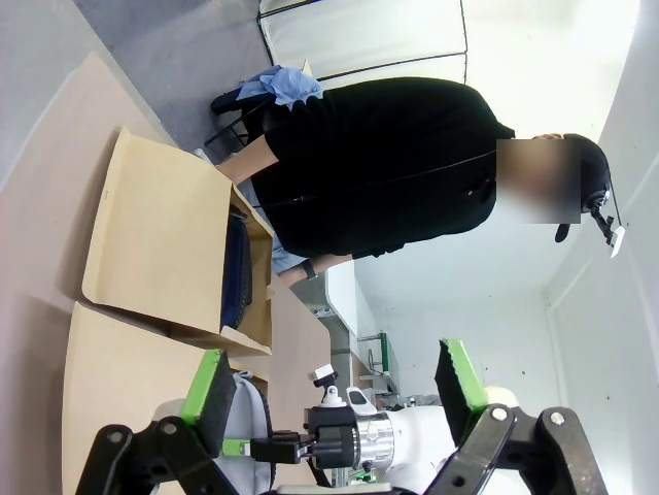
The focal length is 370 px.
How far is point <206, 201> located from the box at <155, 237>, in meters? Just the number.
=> 0.100
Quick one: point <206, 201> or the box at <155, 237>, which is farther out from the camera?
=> point <206, 201>
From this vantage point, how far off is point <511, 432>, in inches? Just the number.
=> 3.6
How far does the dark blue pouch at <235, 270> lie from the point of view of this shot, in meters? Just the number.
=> 0.561
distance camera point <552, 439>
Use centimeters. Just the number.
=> 8.2
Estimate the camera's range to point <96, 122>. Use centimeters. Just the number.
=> 37.7
